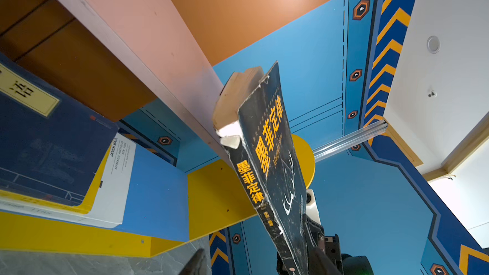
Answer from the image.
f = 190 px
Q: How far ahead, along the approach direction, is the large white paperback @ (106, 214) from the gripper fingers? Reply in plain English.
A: Roughly 17.7 centimetres.
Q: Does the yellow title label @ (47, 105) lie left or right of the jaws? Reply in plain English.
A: Left, that's it.
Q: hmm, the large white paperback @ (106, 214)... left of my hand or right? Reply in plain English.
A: Left, no doubt.
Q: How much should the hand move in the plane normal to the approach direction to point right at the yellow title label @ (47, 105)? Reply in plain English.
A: To center the yellow title label @ (47, 105) on the tool axis, the gripper moves 28.1 centimetres to the left and 2.9 centimetres up.
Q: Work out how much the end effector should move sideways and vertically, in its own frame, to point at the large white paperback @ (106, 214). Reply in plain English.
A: It's 25.3 centimetres to the left and 14.0 centimetres down.
